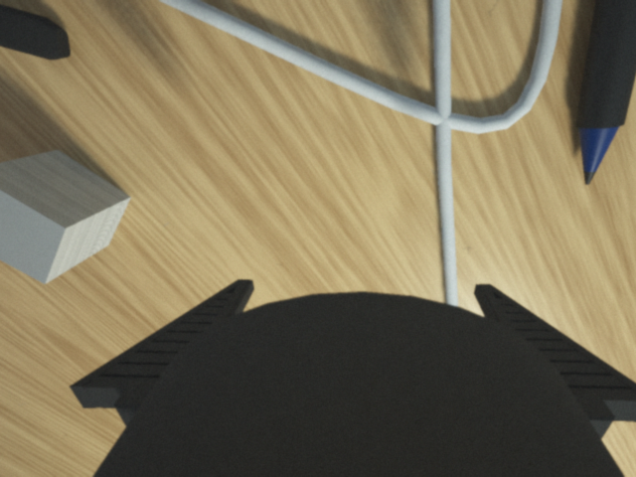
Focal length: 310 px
The forward distance from the fingertips along the gripper's axis to the USB stick near column 11, row 28 is 4.7 cm.
With respect to the fingers, the cube near column 39, row 213 is located on the left.
The lateral move that lines the hand up with the USB stick near column 11, row 28 is 13.4 cm left.
The along-axis distance from the fingertips to the cube near column 39, row 213 works out to 1.7 cm.
